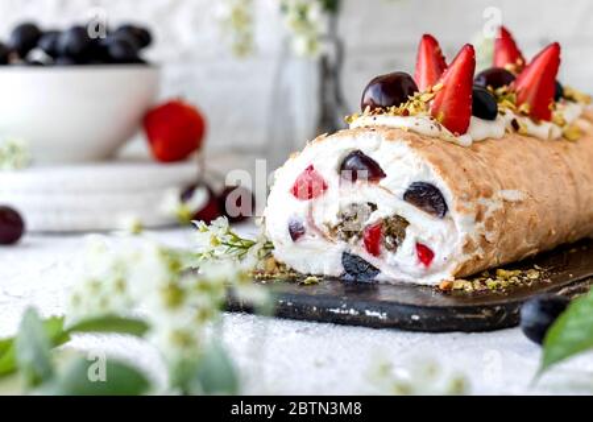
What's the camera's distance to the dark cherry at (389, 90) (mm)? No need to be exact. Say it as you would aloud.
six hundred fifty-one millimetres
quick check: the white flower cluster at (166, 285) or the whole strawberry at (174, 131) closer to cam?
the white flower cluster
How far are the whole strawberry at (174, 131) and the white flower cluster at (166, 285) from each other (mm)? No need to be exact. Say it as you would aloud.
four hundred eleven millimetres
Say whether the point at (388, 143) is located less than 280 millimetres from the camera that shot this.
no
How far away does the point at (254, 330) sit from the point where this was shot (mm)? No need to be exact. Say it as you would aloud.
five hundred ninety-six millimetres
